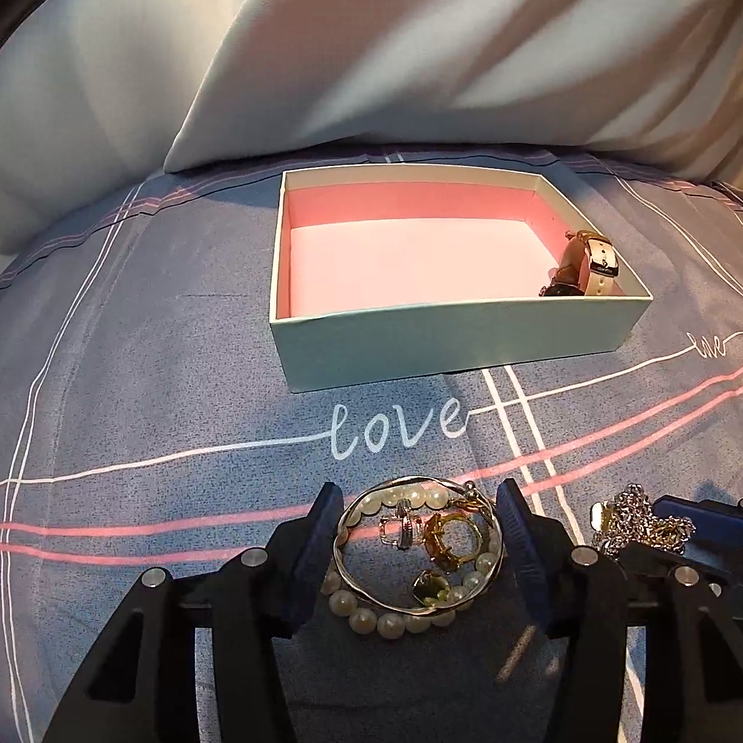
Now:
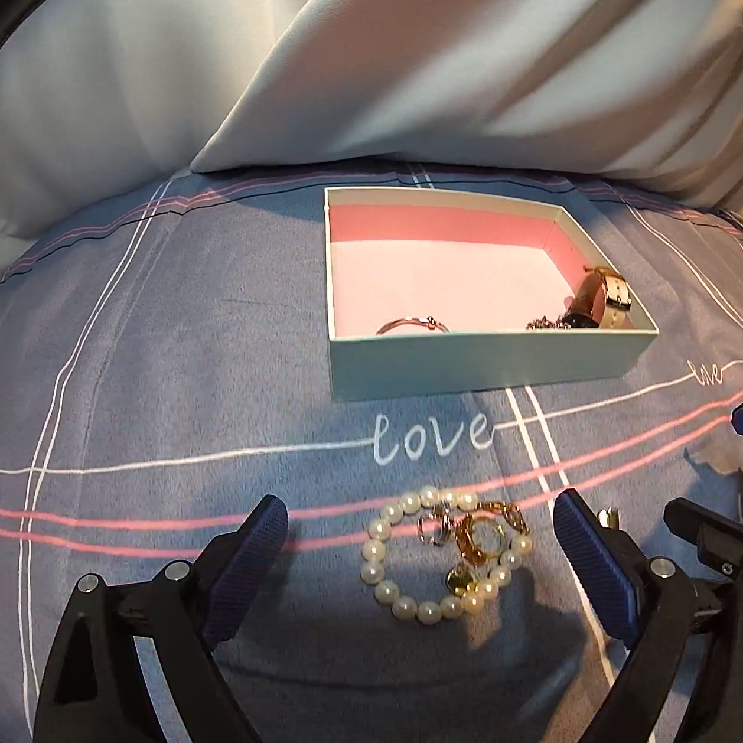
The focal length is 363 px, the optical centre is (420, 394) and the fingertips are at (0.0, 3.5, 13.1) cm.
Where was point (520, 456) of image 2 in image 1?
[498, 444]
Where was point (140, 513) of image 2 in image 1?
[101, 520]
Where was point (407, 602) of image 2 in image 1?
[365, 615]
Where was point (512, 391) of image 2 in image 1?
[489, 371]
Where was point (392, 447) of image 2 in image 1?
[351, 440]
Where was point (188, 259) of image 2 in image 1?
[154, 259]
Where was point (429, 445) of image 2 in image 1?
[393, 435]
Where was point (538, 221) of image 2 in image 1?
[517, 191]
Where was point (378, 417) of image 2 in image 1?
[336, 407]
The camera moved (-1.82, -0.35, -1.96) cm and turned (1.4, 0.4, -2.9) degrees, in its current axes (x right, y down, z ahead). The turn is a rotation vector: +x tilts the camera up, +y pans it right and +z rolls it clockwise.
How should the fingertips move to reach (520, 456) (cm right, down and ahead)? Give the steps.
In image 1: (498, 444)
Lens distortion: small
With the camera's turn undone = (498, 444) rotated by (-1.4, -0.4, 2.9) degrees = (493, 457)
Shift in x = 493 - 520 = -27 px
Pixels from centre = 493 - 420 = 73 px
Depth = (focal length · move right - pixels from centre · move ahead) / shift = (363 · (-1.82) - 73 · (-1.96)) / (-27) = (-660.66 - (-143.08)) / (-27) = -517.58 / (-27) = 19.2 cm
Right of the camera ≈ 5.5 cm
Down from the camera ≈ 3.4 cm
Offset = (right, down, depth) - fingertips = (5.5, 3.4, 19.2) - (0.0, 3.5, 13.1) = (5.5, -0.1, 6.1) cm
Would closing now pinch that exact spot? no
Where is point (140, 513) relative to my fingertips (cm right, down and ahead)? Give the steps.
In image 1: (101, 520)
Lens distortion: too large to triangulate
Depth by eye ≈ 13.0 cm
Right of the camera ≈ -13.6 cm
Down from the camera ≈ 5.8 cm
Offset = (right, down, depth) - fingertips = (-13.6, 5.8, 13.0) - (0.0, 3.5, 13.1) = (-13.6, 2.3, -0.1) cm
Would closing now pinch that exact spot? no
